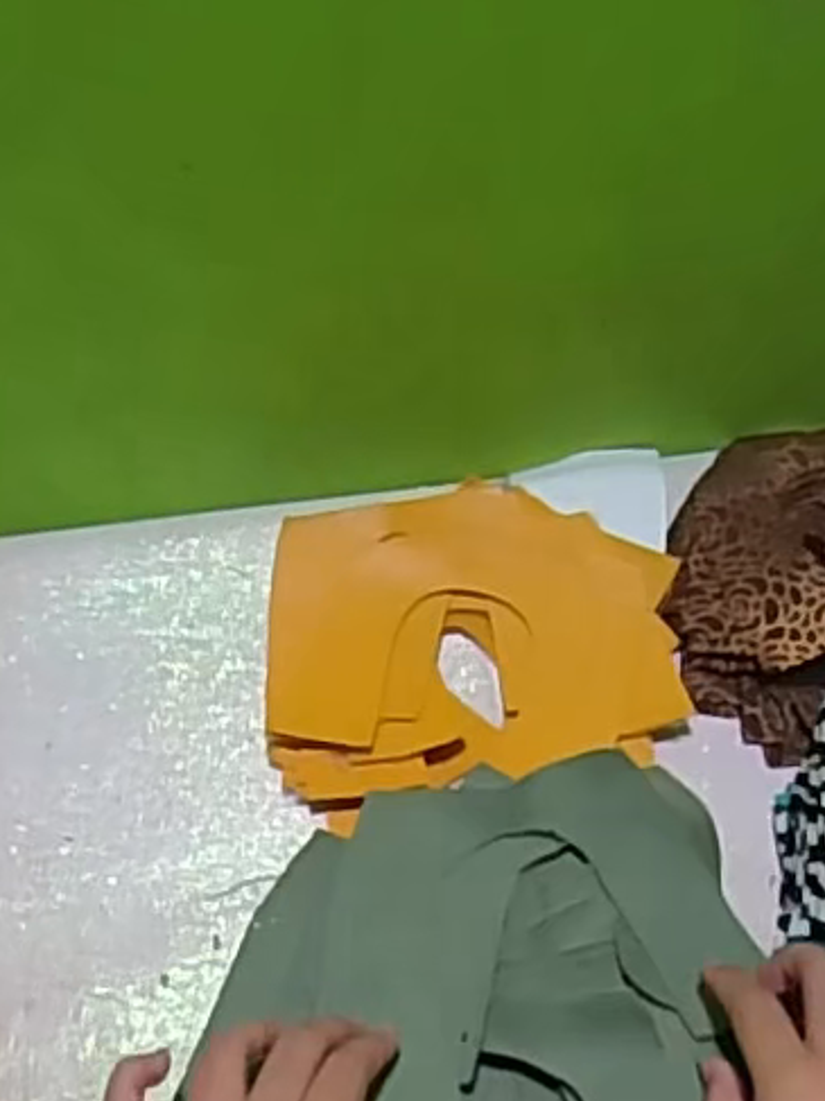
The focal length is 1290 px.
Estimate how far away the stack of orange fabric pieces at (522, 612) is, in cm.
59.9
